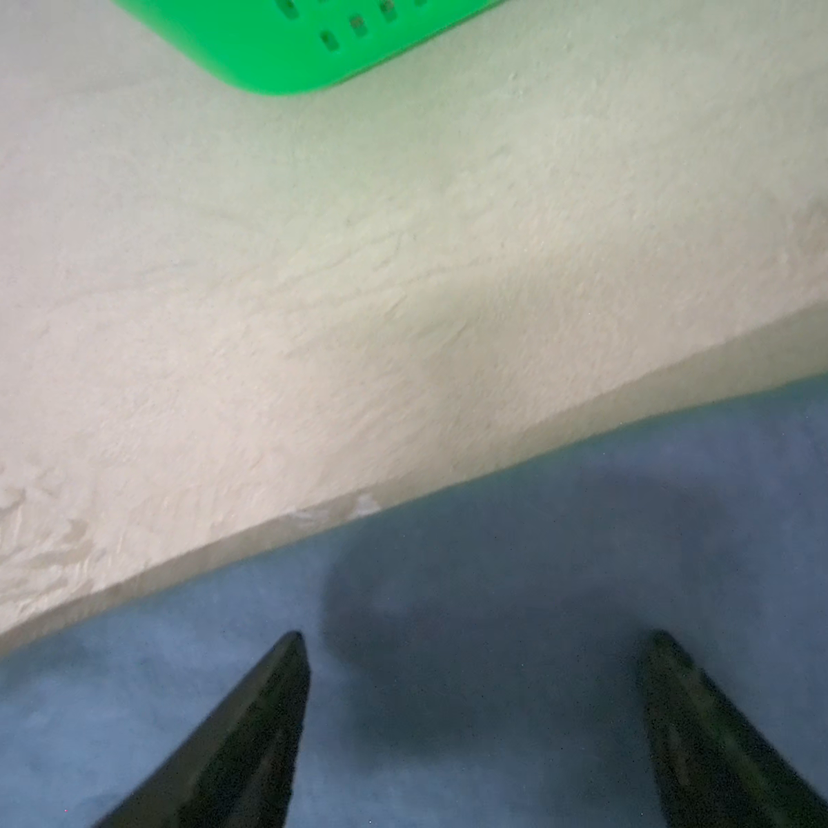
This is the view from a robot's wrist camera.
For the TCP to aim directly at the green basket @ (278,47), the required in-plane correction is 4.2cm to the left and 10.8cm up.
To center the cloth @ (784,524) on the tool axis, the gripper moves 6.2cm to the right and 2.7cm up.
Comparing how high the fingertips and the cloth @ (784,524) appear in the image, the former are lower.
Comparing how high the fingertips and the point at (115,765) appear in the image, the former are higher.
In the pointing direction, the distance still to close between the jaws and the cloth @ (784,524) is 1.0cm.
